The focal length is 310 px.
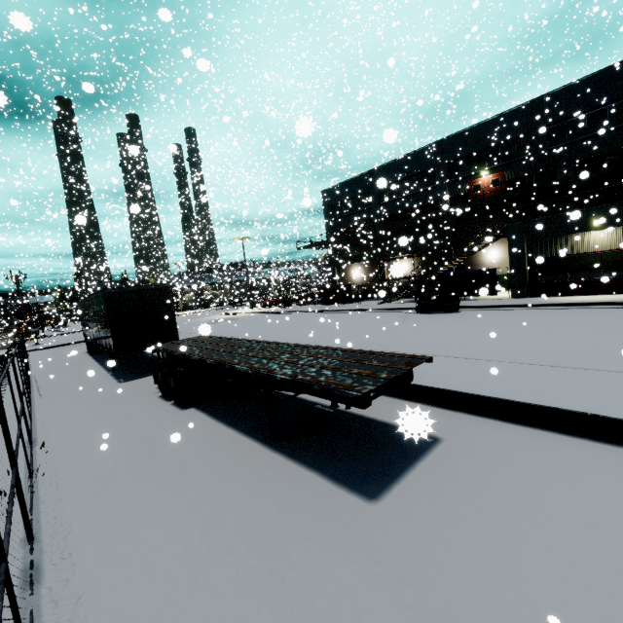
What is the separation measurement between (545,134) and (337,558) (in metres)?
32.4

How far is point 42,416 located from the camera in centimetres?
920

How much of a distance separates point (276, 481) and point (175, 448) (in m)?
2.93

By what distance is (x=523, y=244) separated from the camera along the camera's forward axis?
65.8 ft

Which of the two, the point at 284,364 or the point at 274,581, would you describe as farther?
the point at 284,364

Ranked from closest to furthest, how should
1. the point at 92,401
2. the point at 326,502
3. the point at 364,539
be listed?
the point at 364,539 < the point at 326,502 < the point at 92,401

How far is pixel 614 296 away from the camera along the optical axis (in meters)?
16.5

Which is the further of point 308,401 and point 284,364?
point 308,401

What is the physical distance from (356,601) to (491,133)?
112 ft

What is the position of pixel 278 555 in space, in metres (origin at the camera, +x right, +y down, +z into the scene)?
(-0.37, 2.77, 3.54)

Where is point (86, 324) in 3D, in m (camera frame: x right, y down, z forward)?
(-15.57, 0.91, 21.52)

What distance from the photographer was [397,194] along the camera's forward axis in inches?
1372

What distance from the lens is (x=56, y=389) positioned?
13.2 m

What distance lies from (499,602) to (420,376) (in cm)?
532

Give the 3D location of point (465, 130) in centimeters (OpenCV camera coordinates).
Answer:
(1426, -1669, 2880)

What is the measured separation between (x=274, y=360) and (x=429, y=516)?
13.3 feet

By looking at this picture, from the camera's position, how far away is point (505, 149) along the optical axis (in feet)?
88.2

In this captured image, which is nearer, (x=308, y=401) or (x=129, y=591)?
(x=129, y=591)

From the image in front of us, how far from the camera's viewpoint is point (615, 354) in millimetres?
8586

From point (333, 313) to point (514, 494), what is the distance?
23.7m

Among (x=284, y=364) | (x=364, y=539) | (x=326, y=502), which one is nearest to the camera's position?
(x=364, y=539)

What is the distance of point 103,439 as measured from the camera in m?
7.27

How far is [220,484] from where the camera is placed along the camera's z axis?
5125 mm
